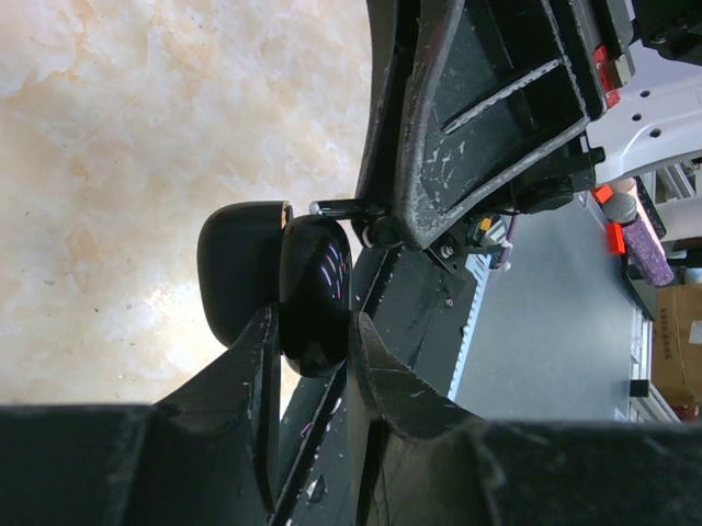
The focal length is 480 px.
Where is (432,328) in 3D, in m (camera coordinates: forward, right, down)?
(0.469, 0.078, 0.063)

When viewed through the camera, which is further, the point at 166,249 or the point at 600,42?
the point at 166,249

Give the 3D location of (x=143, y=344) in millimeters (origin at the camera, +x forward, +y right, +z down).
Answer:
(280, -127, 50)

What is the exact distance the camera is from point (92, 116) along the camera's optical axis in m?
0.286

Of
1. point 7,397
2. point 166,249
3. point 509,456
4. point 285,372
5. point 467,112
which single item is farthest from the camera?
point 285,372

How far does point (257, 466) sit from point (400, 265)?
37.6 cm

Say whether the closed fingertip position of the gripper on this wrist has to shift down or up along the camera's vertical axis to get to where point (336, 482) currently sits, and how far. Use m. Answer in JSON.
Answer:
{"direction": "down", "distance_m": 0.147}

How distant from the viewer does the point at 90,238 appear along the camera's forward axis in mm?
271

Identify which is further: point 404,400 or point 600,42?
point 600,42

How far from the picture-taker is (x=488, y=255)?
569 mm

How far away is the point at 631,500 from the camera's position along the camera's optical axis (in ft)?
0.106

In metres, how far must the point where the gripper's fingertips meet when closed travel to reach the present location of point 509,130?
0.092

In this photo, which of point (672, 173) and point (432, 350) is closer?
point (432, 350)

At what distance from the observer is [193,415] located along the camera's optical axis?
70mm

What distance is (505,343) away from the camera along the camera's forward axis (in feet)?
1.823

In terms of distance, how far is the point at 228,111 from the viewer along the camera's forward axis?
0.360m

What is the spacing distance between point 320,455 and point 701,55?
1.079 feet

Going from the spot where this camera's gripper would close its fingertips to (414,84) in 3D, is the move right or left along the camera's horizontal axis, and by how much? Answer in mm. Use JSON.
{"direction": "right", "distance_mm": 31}

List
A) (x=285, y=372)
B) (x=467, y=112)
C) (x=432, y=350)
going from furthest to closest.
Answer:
1. (x=432, y=350)
2. (x=285, y=372)
3. (x=467, y=112)

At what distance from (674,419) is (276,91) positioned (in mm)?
833

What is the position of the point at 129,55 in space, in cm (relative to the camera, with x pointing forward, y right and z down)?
(31.2, -15.2, -14.3)

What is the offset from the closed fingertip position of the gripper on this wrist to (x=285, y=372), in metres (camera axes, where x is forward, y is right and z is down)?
(0.199, -0.036, 0.061)

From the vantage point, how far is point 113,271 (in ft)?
0.906

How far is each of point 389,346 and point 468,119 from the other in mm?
302

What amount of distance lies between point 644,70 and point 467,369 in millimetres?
309

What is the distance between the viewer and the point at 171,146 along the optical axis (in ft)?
1.051

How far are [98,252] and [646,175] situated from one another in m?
1.154
